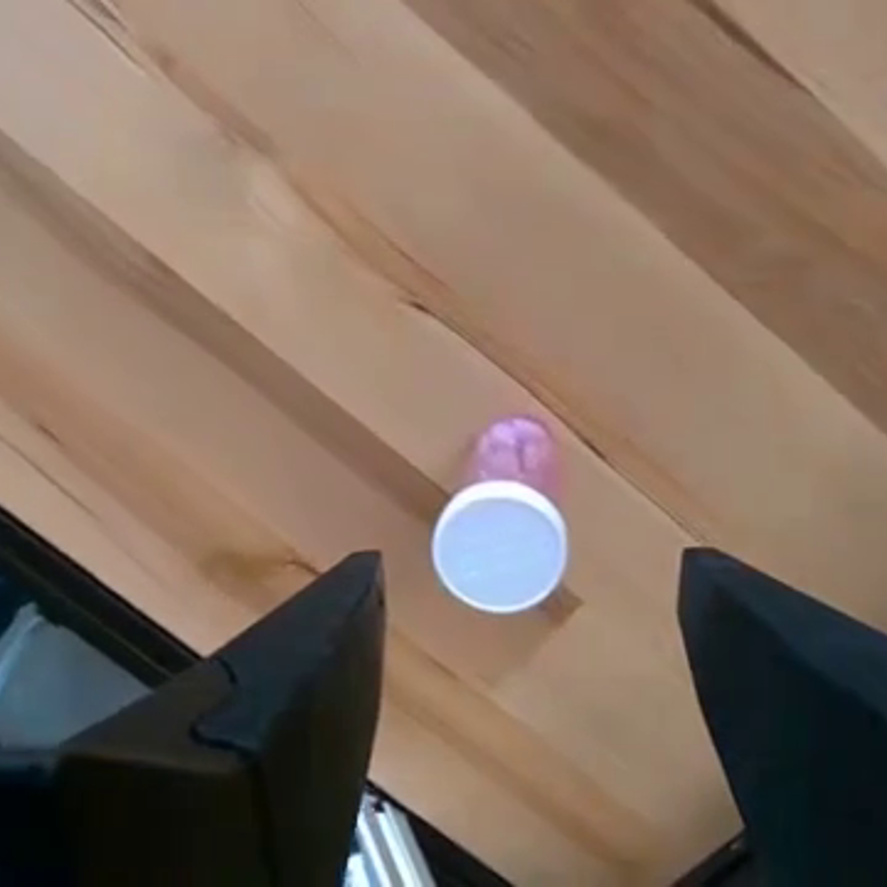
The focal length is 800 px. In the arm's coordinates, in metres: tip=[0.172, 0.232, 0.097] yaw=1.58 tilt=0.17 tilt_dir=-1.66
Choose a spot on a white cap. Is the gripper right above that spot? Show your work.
White cap: at (498, 538)
Spot straight below the gripper: (579, 378)
Gap right in the picture ~ -0.012 m
Gap up in the picture ~ -0.015 m
Picture right, in the arm's axes = (cos(yaw), sin(yaw)) = (cos(1.58), sin(1.58)) = (-0.009, 1.000)
Picture up, in the arm's axes = (-sin(yaw), cos(yaw)) = (-1.000, -0.009)
Move = gap right * picture right + gap up * picture up = -0.012 * (-0.009, 1.000) + (-0.015) * (-1.000, -0.009) = (0.015, -0.012) m
New position = tip + move = (0.172, 0.232) + (0.015, -0.012) = (0.187, 0.220) m
Length of the move = sqrt(0.015**2 + (-0.012)**2) = 0.019 m
Lined up (within 0.02 m)? 0.019 < 0.02, so yes
